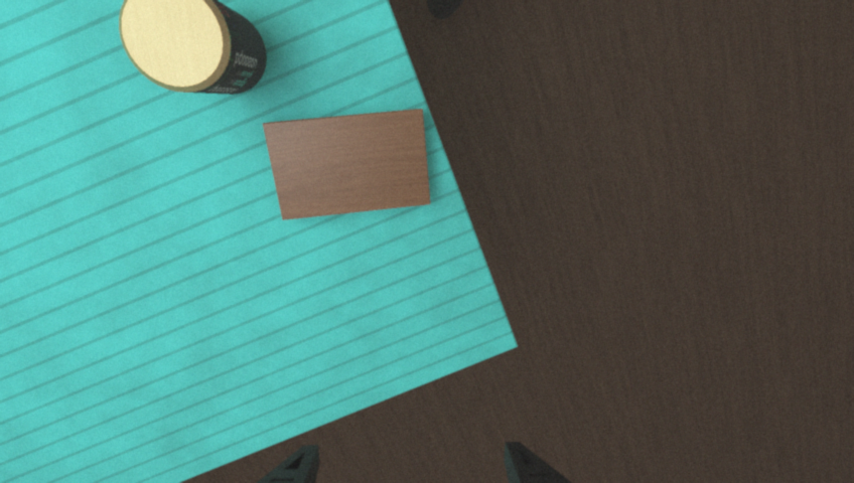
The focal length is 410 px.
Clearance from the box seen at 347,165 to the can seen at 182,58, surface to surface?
roughly 3 cm
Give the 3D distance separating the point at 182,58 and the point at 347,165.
roughly 16 cm
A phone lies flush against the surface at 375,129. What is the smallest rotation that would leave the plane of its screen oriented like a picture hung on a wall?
roughly 90 deg
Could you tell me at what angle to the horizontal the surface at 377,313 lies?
roughly 0 deg
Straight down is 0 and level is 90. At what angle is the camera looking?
roughly 20 deg
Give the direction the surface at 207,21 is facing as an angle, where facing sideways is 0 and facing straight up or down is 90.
roughly 90 deg
